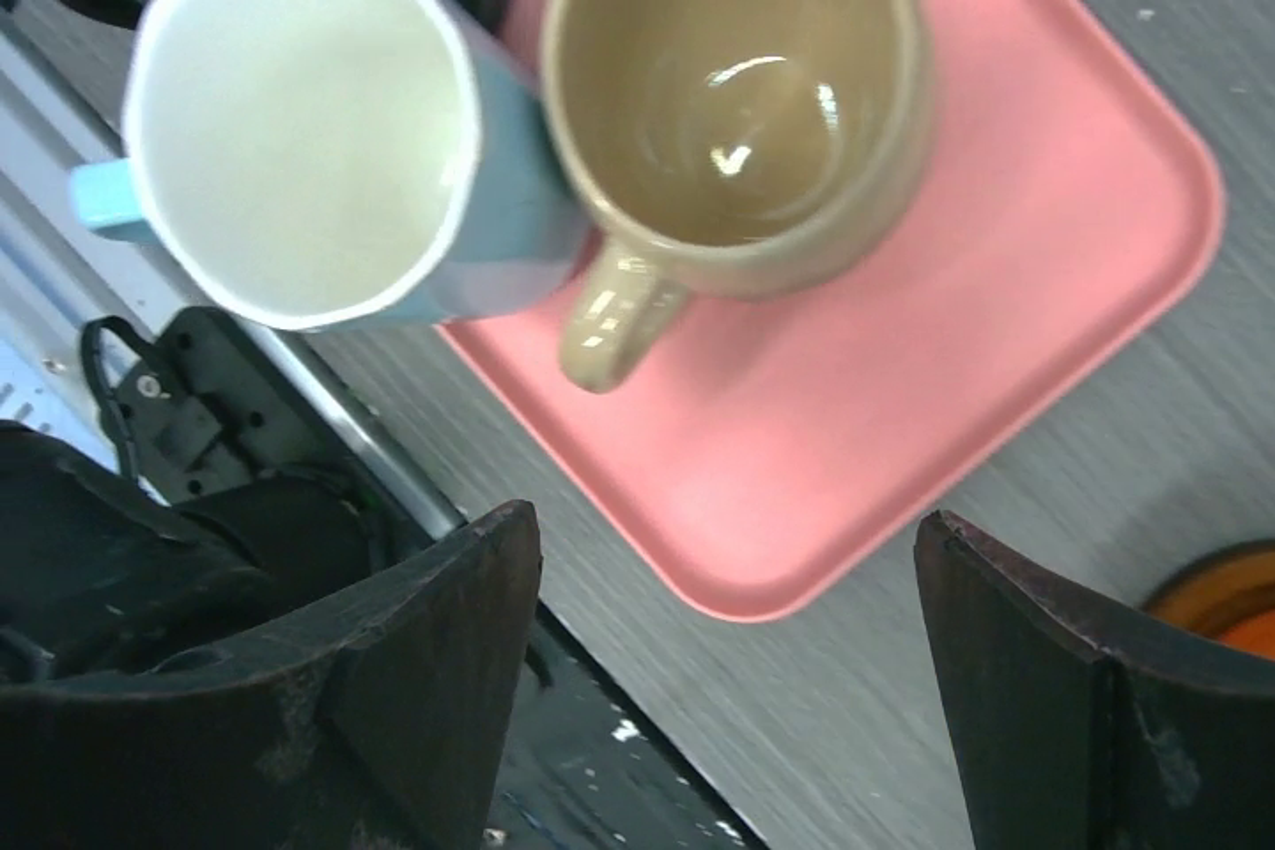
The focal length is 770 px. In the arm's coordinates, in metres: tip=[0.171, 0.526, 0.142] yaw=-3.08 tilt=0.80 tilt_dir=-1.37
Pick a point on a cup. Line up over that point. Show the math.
Cup: at (742, 110)
Spot straight below the gripper: (782, 456)
Gap right in the image: about -0.011 m
Gap up in the image: about 0.114 m
Image right, in the arm's axes = (cos(yaw), sin(yaw)) = (cos(-3.08), sin(-3.08)) = (-0.998, -0.062)
Image up, in the arm's axes = (-sin(yaw), cos(yaw)) = (0.062, -0.998)
Move = gap right * image right + gap up * image up = -0.011 * (-0.998, -0.062) + 0.114 * (0.062, -0.998) = (0.018, -0.113) m
Goal = tip + move = (0.171, 0.526) + (0.018, -0.113) = (0.189, 0.413) m
Length of the move = sqrt(0.018^2 + (-0.113)^2) = 0.114 m
Already lined up (within 0.02 m)? 0.114 >= 0.02, so no
